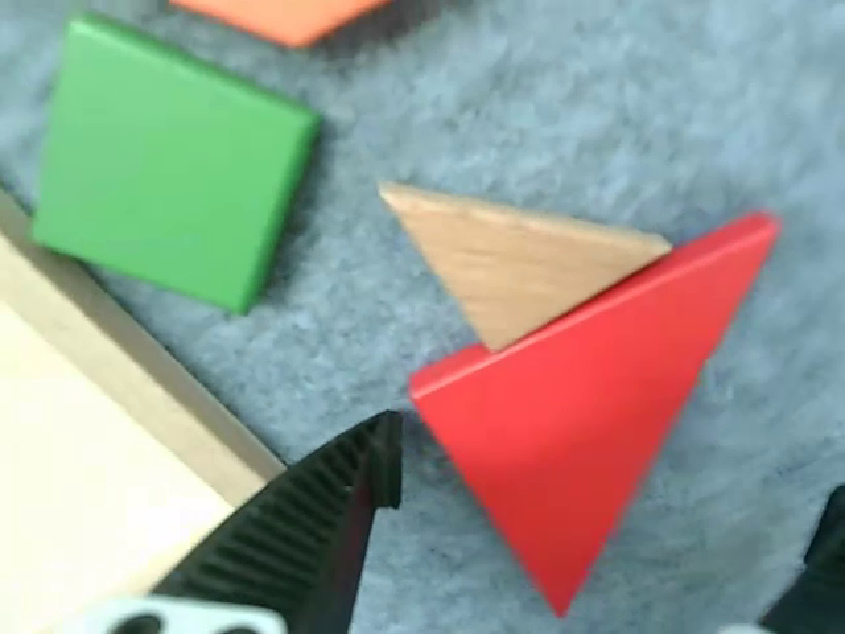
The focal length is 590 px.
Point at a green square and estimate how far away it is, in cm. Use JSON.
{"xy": [174, 159], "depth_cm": 9.1}
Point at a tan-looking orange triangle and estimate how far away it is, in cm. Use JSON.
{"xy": [518, 267], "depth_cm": 9.9}
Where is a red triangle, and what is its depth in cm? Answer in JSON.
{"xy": [552, 423], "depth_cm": 11.3}
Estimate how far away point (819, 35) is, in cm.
9.3
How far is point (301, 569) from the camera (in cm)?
8.2
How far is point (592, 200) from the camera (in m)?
0.10
